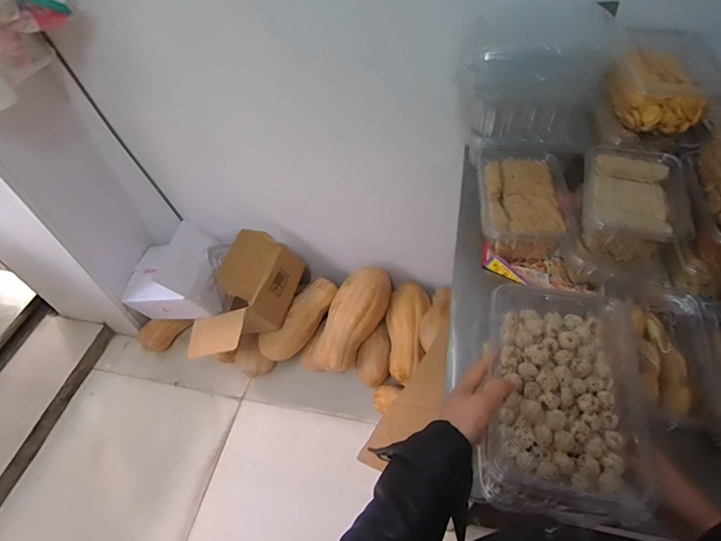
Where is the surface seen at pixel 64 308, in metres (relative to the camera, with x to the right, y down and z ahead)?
(-1.102, 0.142, 1.563)

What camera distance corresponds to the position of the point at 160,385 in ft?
4.897

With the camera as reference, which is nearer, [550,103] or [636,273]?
[636,273]

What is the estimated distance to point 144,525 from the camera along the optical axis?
1.247 meters

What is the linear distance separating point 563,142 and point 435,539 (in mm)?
769

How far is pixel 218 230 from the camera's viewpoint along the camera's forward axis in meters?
1.438

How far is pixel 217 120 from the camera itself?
1223 millimetres

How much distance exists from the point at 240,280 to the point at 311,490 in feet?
2.160

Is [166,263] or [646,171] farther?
[166,263]

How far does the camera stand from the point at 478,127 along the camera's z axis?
2.765ft

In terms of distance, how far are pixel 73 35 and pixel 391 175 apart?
884 mm

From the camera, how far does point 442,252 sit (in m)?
1.398

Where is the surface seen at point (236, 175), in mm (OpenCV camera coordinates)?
(-395, -301, 1335)

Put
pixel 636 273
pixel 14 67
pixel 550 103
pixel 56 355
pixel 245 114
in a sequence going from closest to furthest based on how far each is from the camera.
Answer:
pixel 636 273
pixel 550 103
pixel 14 67
pixel 245 114
pixel 56 355

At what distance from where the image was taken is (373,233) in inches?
56.87

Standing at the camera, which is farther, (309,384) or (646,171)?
(309,384)

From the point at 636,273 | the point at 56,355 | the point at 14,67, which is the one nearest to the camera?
the point at 636,273

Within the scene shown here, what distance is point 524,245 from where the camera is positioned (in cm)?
76.1

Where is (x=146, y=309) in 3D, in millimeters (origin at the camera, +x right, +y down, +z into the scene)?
(-746, 135, 1464)

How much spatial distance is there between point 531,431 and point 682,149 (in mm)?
620

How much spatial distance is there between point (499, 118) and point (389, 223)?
63.7cm

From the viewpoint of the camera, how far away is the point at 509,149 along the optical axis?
34.03 inches

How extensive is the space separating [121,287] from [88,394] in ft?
1.333
